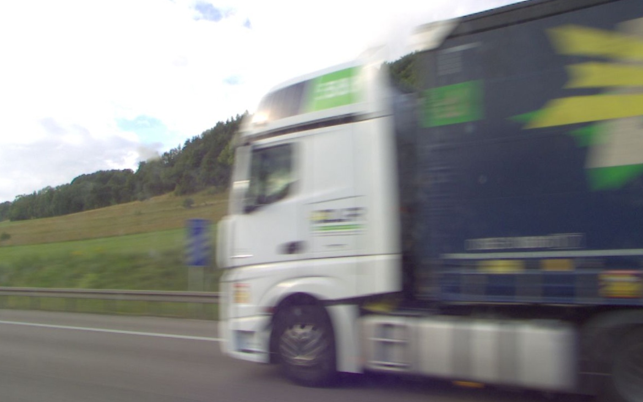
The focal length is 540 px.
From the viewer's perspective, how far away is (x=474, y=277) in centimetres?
722

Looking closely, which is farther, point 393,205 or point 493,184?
point 393,205

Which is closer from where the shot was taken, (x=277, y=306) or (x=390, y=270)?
(x=390, y=270)

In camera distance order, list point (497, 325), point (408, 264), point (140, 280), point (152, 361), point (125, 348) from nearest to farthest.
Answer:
1. point (497, 325)
2. point (408, 264)
3. point (152, 361)
4. point (125, 348)
5. point (140, 280)

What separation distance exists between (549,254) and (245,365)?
4584mm

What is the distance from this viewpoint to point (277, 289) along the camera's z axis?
6.80 metres

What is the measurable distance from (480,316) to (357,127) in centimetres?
246

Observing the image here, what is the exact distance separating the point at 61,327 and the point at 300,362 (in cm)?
862

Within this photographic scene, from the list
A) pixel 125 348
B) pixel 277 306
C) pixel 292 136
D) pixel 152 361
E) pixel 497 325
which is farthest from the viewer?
pixel 125 348

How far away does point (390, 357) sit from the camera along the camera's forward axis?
19.7 ft

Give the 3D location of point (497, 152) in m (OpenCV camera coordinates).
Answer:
(1.76, -0.45, 5.66)

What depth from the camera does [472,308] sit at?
23.4 ft

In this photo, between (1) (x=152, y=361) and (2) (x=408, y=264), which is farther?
(1) (x=152, y=361)

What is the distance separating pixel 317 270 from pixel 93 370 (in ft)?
11.9

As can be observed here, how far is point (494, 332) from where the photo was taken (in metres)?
5.52

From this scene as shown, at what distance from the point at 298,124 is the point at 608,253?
3706 mm

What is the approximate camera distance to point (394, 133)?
6.24 m

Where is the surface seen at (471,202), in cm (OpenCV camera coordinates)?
(196, 4, 732)

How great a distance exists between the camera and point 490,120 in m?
5.81

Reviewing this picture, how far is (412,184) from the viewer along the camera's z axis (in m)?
6.10

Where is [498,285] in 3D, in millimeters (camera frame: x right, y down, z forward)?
(1772, 823, 5523)

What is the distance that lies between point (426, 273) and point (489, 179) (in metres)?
1.13

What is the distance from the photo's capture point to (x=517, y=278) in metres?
5.47
